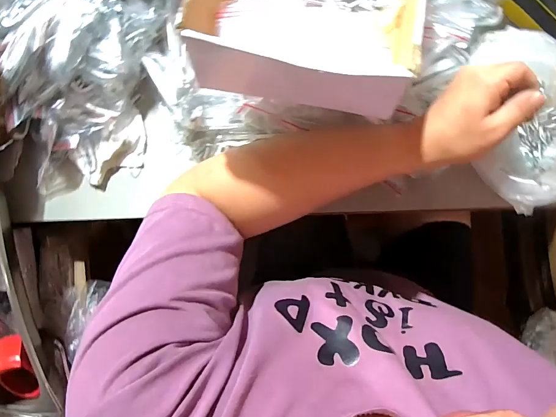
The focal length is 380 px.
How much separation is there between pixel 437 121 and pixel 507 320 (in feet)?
2.095

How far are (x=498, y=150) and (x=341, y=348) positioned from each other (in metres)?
0.226

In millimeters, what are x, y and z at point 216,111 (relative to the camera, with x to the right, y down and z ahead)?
(-65, -97, 374)

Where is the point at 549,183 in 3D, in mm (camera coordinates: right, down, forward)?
(248, -25, 284)

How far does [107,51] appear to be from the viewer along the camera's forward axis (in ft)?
1.213

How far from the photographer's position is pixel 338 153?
1.012ft

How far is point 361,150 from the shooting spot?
12.05 inches

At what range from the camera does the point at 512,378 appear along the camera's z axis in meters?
0.224

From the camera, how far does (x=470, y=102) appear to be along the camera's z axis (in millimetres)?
246

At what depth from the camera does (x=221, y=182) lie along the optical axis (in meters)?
0.310

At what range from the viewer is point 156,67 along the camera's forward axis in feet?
1.257

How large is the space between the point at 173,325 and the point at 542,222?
0.629m

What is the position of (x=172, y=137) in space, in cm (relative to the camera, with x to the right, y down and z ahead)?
(-12.3, -7.9, 41.5)

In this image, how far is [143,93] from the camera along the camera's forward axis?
411mm

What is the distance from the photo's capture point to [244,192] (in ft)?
1.012
